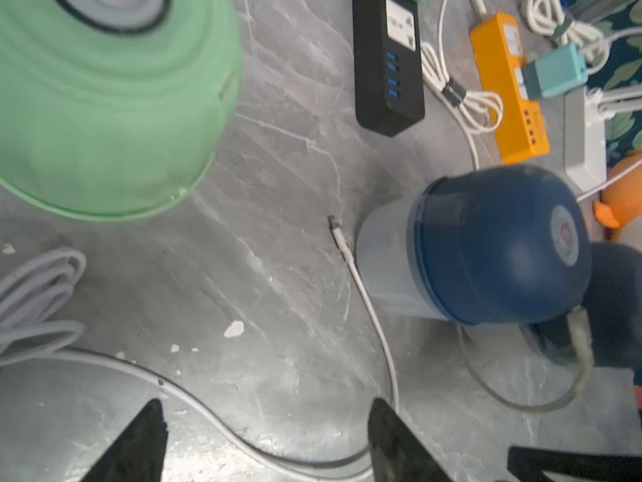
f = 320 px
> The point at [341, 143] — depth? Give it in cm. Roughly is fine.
The point at [341, 143] sits 26 cm from the camera.
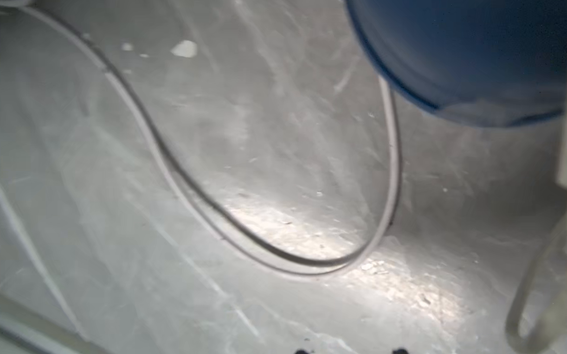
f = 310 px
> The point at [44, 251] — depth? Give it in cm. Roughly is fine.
The point at [44, 251] sits 24 cm from the camera.
